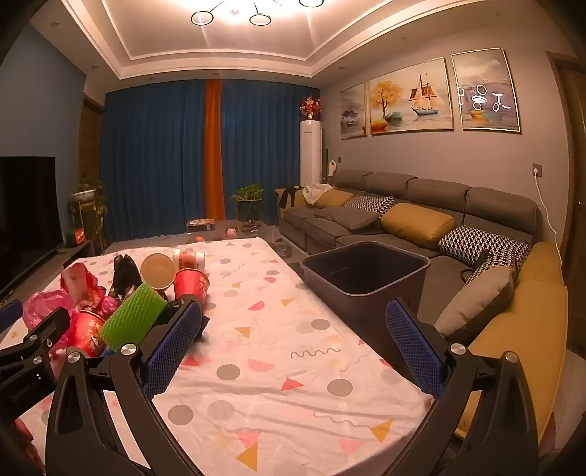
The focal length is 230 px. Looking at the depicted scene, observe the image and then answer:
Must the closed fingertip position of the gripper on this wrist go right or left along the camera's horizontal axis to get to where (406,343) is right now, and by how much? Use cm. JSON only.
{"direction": "right", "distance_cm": 4.9}

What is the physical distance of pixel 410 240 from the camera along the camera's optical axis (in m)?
1.585

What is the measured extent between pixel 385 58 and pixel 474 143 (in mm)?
1552

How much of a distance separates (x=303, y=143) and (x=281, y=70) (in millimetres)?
1237

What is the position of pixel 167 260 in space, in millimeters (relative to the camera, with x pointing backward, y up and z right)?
(-387, -40, -238)

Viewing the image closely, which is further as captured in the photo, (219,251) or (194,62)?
(194,62)

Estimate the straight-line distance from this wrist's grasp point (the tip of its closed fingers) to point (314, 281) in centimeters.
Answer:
32.2

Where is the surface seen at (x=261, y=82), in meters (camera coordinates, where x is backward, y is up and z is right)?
(-2.959, 2.494, -0.483)

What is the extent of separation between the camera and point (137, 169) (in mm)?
2614

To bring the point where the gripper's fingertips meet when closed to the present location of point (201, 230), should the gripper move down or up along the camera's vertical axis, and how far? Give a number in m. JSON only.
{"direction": "up", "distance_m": 0.117}

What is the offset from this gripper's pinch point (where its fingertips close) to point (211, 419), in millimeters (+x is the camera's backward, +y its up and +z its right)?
(-49, -161, -89)

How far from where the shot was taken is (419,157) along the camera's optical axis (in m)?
1.904

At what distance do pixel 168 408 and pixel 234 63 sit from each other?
11.597 feet

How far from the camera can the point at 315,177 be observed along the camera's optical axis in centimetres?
340.6

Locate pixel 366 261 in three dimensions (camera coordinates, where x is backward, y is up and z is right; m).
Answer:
(-0.581, -0.060, 0.200)

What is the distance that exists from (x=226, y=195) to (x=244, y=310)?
3099 millimetres

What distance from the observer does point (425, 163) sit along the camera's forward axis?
1.850 meters

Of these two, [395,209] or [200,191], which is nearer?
[395,209]

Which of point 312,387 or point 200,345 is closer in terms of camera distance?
point 312,387

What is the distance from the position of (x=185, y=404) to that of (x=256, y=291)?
288 millimetres

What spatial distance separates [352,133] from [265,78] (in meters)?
1.633

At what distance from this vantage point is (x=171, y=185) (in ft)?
9.509

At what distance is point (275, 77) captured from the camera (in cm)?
284.2

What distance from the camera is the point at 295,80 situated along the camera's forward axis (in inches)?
116.80

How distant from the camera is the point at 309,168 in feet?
11.043

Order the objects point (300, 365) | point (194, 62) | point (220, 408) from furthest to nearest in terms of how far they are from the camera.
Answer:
point (194, 62)
point (300, 365)
point (220, 408)

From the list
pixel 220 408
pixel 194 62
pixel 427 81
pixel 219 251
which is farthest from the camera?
pixel 194 62
